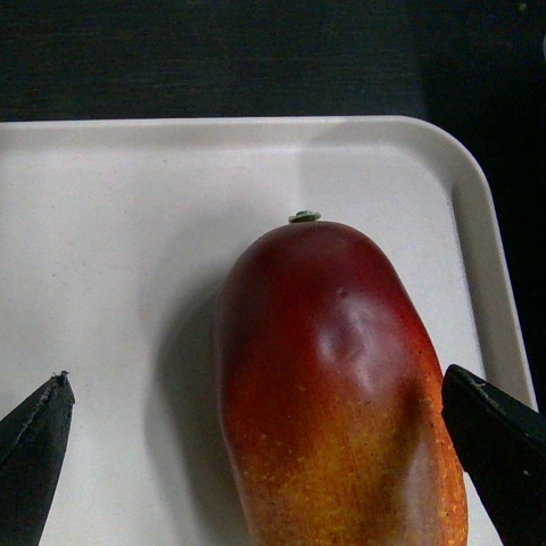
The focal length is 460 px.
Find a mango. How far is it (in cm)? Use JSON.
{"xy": [340, 399], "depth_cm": 10.1}
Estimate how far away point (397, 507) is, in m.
0.099
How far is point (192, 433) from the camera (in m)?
0.150
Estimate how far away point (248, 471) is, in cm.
10.9
